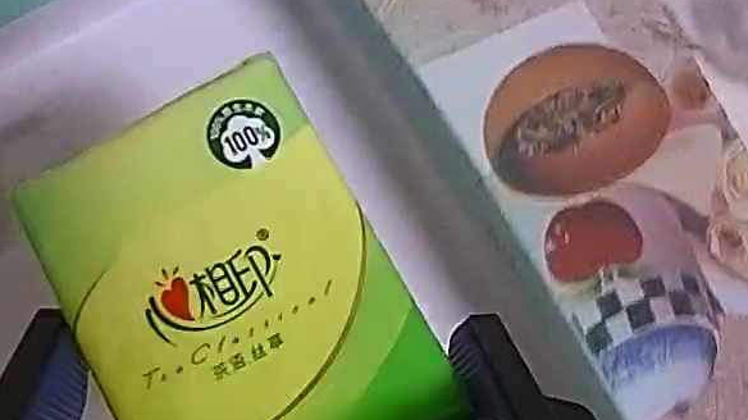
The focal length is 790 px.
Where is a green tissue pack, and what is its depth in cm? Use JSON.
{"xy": [255, 339], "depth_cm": 10.4}
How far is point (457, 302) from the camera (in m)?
0.17
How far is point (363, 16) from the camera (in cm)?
17.5
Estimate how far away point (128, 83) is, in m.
0.20
